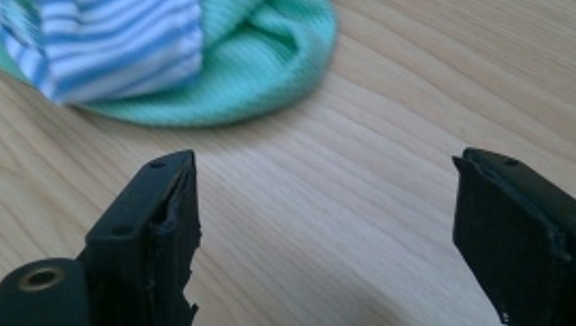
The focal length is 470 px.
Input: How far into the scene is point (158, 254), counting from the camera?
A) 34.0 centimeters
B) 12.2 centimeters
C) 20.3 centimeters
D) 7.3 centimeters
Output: D
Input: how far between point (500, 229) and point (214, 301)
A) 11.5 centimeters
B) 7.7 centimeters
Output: B
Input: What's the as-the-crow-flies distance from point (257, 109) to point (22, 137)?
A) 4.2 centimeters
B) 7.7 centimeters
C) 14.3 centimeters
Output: B
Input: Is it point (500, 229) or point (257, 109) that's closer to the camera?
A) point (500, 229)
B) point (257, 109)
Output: A
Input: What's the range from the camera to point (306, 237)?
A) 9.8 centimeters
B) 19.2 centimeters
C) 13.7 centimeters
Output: C
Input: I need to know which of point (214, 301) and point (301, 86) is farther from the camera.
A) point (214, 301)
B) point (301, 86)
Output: B
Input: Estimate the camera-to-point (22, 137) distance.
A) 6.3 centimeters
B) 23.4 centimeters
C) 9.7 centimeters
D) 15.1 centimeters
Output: D
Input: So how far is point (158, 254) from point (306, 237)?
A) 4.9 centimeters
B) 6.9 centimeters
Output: B
